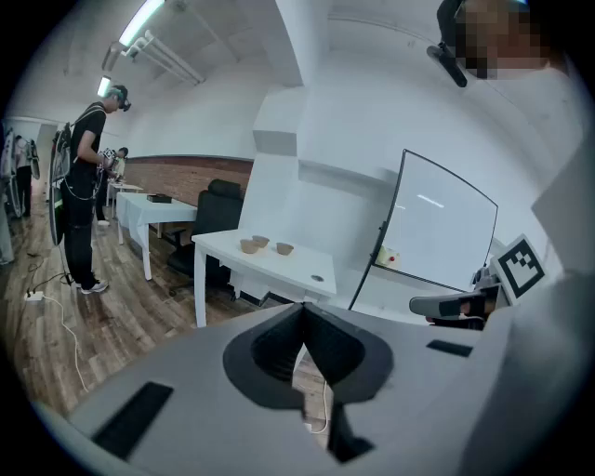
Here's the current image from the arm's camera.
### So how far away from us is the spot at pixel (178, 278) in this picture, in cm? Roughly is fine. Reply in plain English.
The distance from the camera to the spot at pixel (178, 278) is 124 cm.

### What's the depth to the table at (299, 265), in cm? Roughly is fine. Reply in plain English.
The table at (299, 265) has a depth from the camera of 78 cm.

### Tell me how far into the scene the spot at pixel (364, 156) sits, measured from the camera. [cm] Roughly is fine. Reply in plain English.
The estimated depth of the spot at pixel (364, 156) from the camera is 102 cm.

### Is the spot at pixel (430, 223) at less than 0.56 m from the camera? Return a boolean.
false

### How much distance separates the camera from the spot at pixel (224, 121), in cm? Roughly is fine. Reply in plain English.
The spot at pixel (224, 121) has a depth from the camera of 126 cm.

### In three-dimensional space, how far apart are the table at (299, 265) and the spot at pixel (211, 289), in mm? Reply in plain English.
Going straight from the table at (299, 265) to the spot at pixel (211, 289) covers 1155 mm.

